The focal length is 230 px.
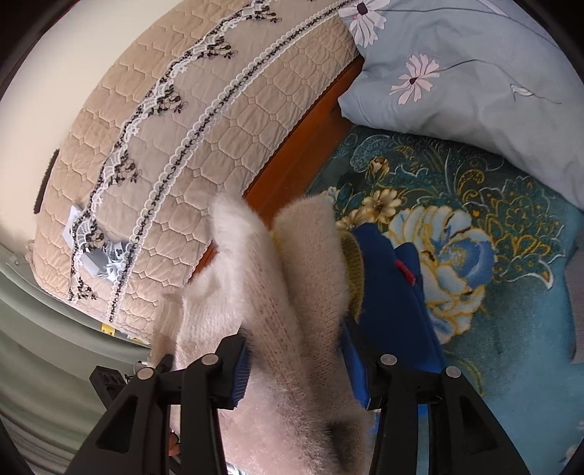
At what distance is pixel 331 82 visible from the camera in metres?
0.447

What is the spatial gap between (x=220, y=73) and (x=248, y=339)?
1.604 ft

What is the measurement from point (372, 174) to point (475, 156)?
0.211 meters

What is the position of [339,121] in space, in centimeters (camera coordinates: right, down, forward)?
(11.5, -35.9, 50.6)

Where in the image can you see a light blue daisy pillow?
[474,73]

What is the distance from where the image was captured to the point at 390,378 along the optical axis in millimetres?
67

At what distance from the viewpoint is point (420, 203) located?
31.3 cm

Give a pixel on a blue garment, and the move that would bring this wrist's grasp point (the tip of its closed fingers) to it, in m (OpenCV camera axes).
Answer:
[394, 292], offset (0.080, -0.007, 0.041)

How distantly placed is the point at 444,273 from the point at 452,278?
0.046 feet

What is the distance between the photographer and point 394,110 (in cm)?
33.5

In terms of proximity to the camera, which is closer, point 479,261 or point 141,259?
point 479,261

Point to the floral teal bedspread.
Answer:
(493, 329)

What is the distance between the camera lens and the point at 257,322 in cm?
9.7

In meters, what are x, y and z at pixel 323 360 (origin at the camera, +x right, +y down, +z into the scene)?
(0.014, 0.052, 0.103)

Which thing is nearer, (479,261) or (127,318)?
(479,261)

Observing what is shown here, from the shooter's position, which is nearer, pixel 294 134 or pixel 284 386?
pixel 284 386

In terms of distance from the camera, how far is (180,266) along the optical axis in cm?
45.9

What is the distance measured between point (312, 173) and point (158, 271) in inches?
17.33

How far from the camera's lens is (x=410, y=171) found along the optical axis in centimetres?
34.5

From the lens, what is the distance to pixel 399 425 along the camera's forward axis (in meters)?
0.046
